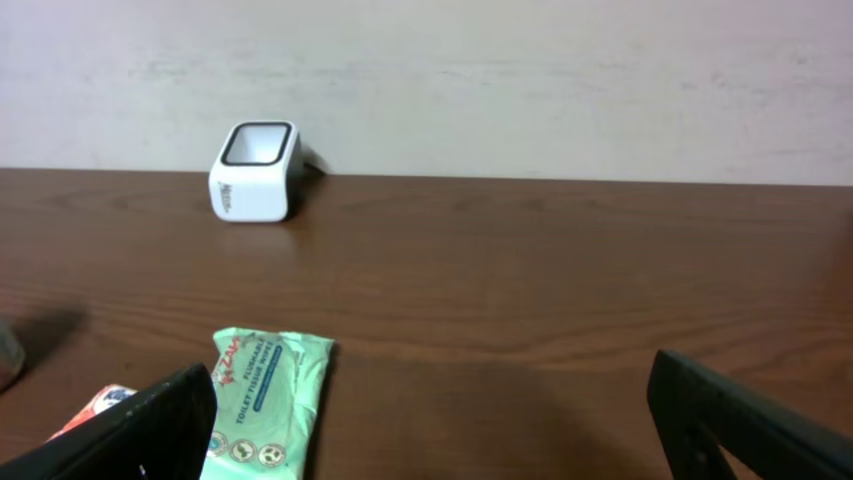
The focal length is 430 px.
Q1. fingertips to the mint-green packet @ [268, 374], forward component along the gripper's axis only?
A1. 133 millimetres.

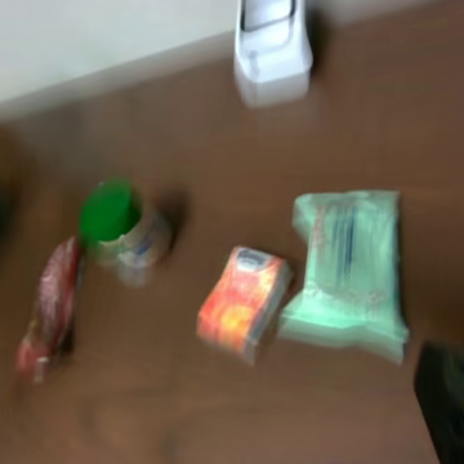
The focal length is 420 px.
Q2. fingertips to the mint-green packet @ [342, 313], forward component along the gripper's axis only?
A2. 176 millimetres.

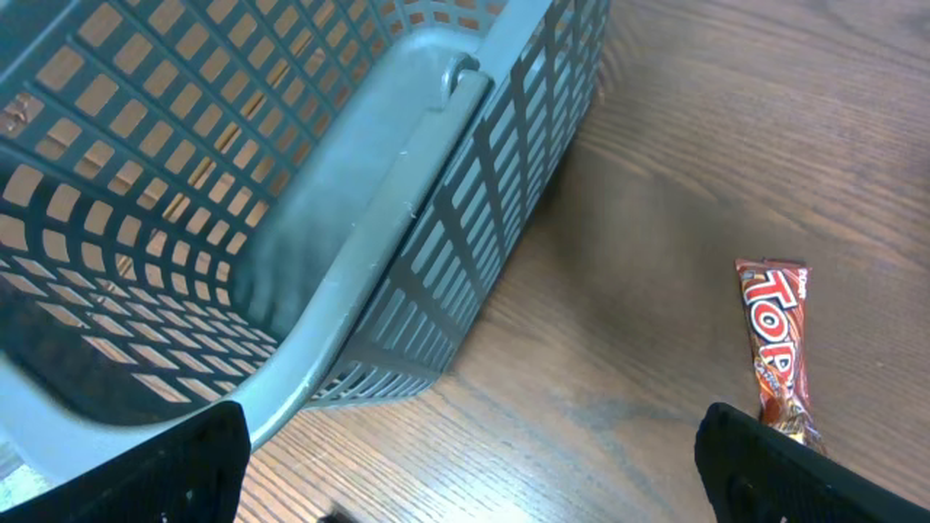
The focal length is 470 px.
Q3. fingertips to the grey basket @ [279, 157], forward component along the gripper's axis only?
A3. 370 millimetres.

